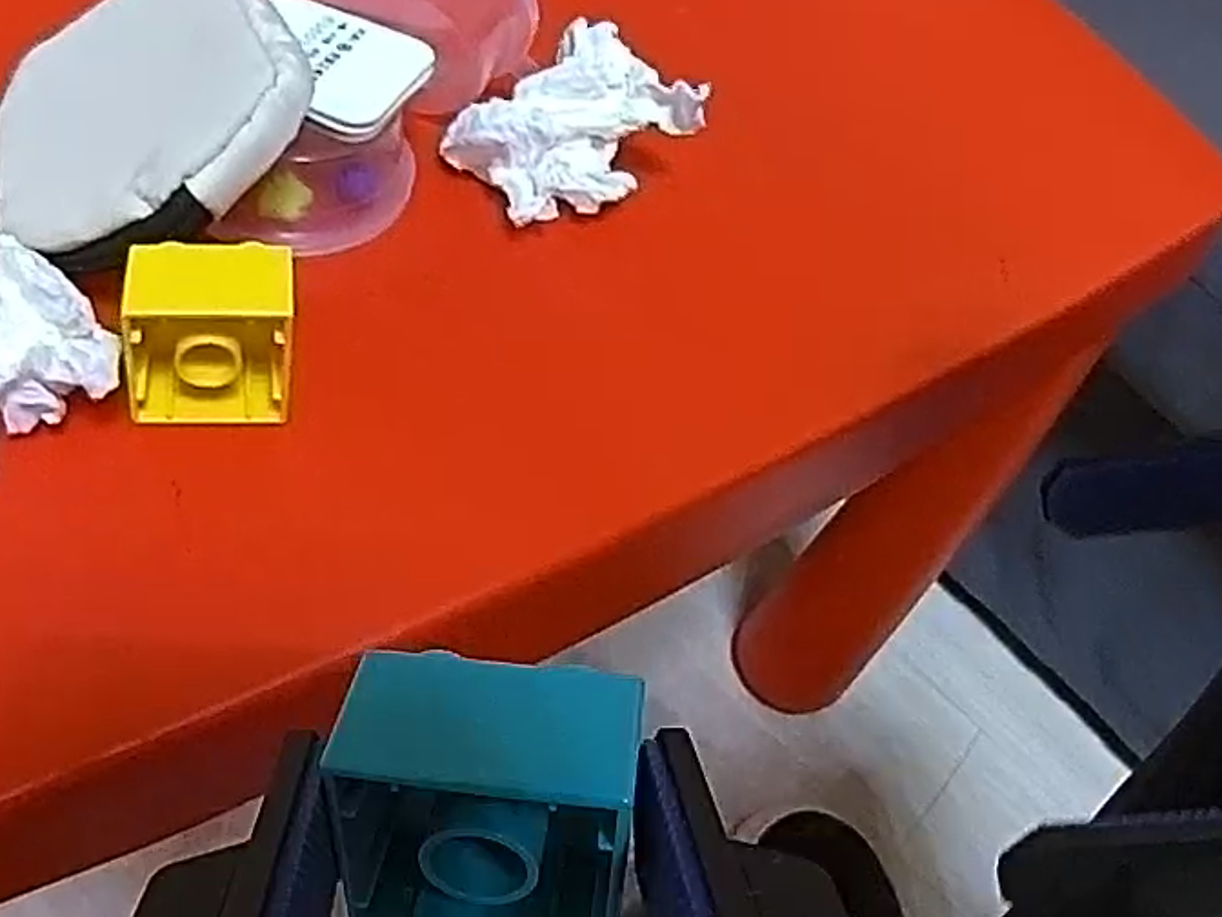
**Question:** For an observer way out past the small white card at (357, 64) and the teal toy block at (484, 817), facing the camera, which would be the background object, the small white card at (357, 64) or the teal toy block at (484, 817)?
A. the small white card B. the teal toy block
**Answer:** B. the teal toy block

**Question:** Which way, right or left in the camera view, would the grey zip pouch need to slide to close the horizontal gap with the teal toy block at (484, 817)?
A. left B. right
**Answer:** B. right

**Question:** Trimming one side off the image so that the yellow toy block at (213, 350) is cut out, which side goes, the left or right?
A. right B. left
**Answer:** B. left

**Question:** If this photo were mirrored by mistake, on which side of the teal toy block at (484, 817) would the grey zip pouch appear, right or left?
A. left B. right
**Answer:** B. right

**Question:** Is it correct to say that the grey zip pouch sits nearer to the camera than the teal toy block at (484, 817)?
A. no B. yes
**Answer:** A. no

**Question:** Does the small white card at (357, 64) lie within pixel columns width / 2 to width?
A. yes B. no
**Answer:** B. no

